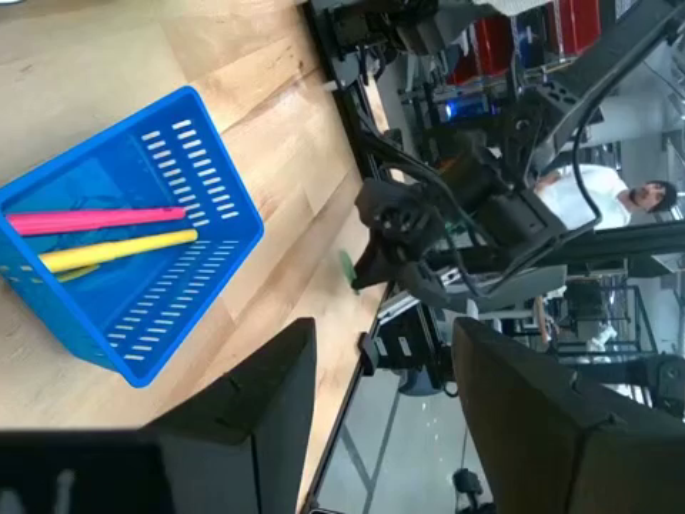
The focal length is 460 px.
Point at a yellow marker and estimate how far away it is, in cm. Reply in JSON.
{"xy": [64, 259], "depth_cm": 25.0}
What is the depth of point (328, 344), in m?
0.539
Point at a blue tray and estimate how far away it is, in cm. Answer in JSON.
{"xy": [122, 314], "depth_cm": 28.6}
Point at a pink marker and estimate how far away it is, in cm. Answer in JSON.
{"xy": [33, 223], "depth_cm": 23.1}
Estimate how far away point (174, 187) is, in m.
0.331
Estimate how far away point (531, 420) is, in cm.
7.1
